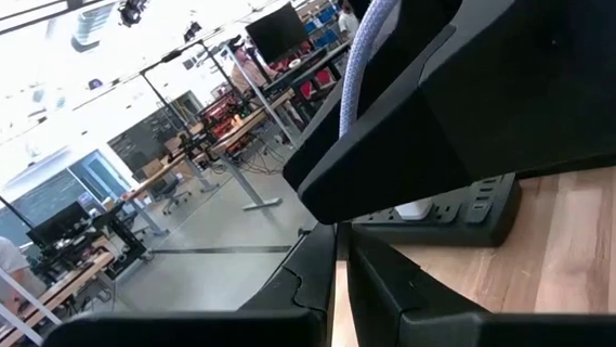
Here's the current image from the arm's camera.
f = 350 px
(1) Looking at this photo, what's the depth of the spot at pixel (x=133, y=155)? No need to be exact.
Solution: About 4.4 meters.
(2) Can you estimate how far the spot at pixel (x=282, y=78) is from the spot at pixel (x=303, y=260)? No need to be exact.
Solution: About 3.4 meters.
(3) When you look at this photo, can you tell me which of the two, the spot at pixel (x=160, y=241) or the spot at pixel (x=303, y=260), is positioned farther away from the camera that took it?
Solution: The spot at pixel (x=160, y=241).
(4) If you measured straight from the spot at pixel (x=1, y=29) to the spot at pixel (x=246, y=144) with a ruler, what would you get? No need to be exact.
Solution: About 2.2 meters.
